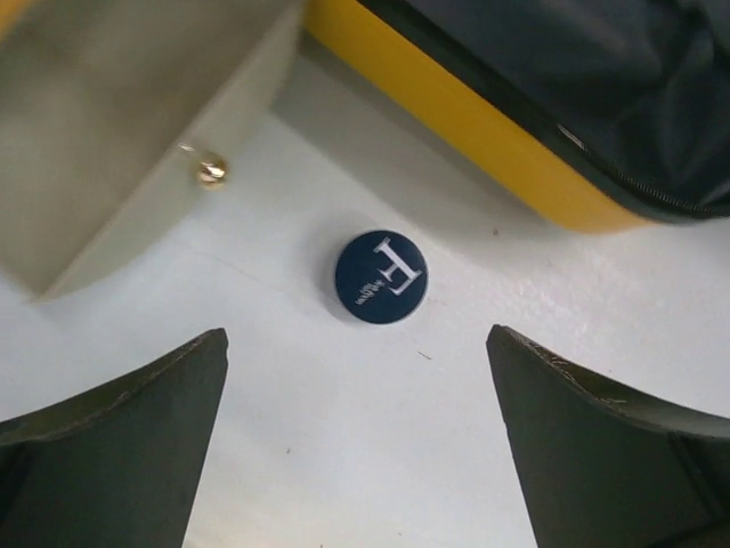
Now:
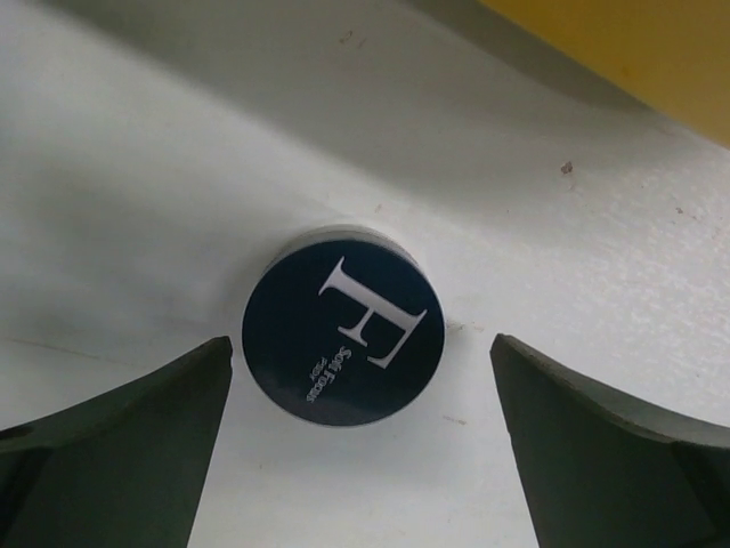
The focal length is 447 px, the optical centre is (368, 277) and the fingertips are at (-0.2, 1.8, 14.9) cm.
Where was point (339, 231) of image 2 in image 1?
[387, 230]
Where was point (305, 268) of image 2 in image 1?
[371, 239]
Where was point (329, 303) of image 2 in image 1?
[377, 257]
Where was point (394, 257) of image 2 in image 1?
[410, 243]
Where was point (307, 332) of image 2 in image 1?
[365, 269]
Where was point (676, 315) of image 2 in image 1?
[548, 320]
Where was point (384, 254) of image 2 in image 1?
[407, 241]
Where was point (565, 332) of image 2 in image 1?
[489, 316]
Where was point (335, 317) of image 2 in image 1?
[379, 264]
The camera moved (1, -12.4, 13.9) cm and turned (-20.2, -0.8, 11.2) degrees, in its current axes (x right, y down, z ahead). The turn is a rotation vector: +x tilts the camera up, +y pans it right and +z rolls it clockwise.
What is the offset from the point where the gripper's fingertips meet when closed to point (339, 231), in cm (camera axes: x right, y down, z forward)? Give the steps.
Match in image 1: (387, 230)
Lens distortion: small
Corrected for the turn = (387, 230) rotated by (20.2, 0.8, -11.2) degrees = (369, 54)
Shift in y = 54 - 231 = -177 px
Pixels from centre = 54 - 277 = -223 px
Depth = (focal length * move down - pixels from centre * move ahead) / shift = (447 * (-12.4) - (-223) * 13.9) / (-177) = (-5542.8 - (-3099.7)) / (-177) = -2443.1 / (-177) = 13.8 cm
Right of the camera = (x - centre x) * depth / focal length = (339 - 368) * 13.8 / 447 = -0.9 cm
Down from the camera = (y - centre y) * depth / focal length = (231 - 277) * 13.8 / 447 = -1.4 cm
Offset = (right, down, depth) - fingertips = (-0.9, -1.4, 13.8) - (-0.2, 1.8, 14.9) = (-0.7, -3.2, -1.1) cm
If I closed now, would that point be between the fingertips? no
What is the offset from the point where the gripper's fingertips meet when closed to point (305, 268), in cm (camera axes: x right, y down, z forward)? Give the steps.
Match in image 1: (371, 239)
Lens distortion: small
Corrected for the turn = (371, 239) rotated by (20.2, 0.8, -11.2) degrees = (353, 69)
Shift in y = 69 - 268 = -199 px
Pixels from centre = 69 - 277 = -208 px
Depth = (focal length * move down - pixels from centre * move ahead) / shift = (447 * (-12.4) - (-208) * 13.9) / (-199) = (-5542.8 - (-2891.2)) / (-199) = -2651.6 / (-199) = 13.3 cm
Right of the camera = (x - centre x) * depth / focal length = (305 - 368) * 13.3 / 447 = -1.9 cm
Down from the camera = (y - centre y) * depth / focal length = (268 - 277) * 13.3 / 447 = -0.3 cm
Offset = (right, down, depth) - fingertips = (-1.9, -0.3, 13.3) - (-0.2, 1.8, 14.9) = (-1.7, -2.1, -1.6) cm
If I closed now, would that point be between the fingertips? no
